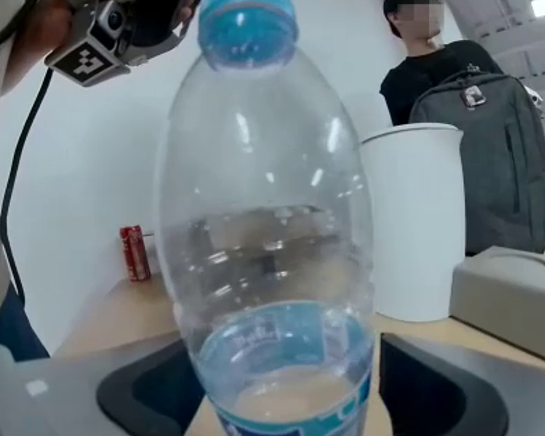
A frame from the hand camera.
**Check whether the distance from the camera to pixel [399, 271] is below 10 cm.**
no

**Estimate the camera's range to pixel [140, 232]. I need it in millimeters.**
Estimated at 484 mm.

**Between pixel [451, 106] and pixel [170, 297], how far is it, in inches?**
Straight line: 28.6 in.

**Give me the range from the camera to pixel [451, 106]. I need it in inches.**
13.3 in or so.

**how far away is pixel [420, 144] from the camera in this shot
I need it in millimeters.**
Close to 193 mm.

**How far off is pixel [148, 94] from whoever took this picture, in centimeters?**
Roughly 54.0 cm.

